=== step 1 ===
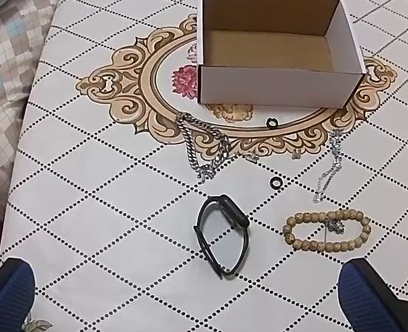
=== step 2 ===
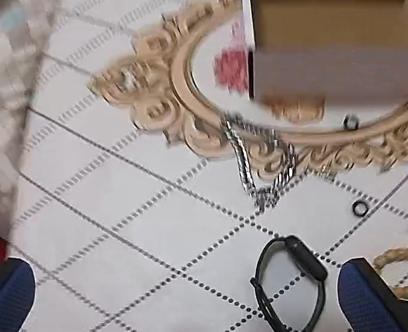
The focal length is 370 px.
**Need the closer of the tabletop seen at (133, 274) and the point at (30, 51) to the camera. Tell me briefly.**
That's the tabletop seen at (133, 274).

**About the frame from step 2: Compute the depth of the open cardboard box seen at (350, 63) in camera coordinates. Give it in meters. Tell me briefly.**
0.24 m or so.

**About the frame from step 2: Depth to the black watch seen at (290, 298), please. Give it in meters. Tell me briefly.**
0.25 m from the camera.

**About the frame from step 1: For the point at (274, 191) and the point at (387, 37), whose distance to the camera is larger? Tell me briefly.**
That's the point at (387, 37).

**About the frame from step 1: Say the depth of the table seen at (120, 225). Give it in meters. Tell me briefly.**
The camera is 0.36 m from the table seen at (120, 225).

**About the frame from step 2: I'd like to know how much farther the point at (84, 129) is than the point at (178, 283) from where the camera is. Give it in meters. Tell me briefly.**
The point at (84, 129) is farther by 0.05 m.

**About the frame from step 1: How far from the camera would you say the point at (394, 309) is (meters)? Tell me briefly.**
It's 0.08 m away.

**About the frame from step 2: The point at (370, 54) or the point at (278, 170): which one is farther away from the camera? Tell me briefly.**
The point at (278, 170) is farther.

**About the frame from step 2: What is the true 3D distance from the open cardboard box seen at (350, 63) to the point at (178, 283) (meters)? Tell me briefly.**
Best guess: 0.20 m.

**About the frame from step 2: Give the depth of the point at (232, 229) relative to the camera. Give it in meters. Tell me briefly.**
Depth: 0.27 m.

